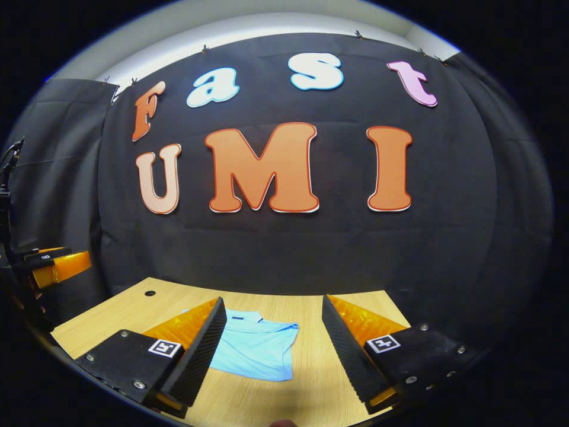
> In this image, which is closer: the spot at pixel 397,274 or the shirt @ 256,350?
shirt @ 256,350
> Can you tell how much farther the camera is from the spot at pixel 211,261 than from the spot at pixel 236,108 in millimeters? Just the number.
110
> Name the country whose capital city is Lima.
Peru
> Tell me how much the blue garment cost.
Can't tell from the photo
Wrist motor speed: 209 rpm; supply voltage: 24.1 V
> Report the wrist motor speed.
209 rpm
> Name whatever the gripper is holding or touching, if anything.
Nothing
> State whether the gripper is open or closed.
The gripper is open.
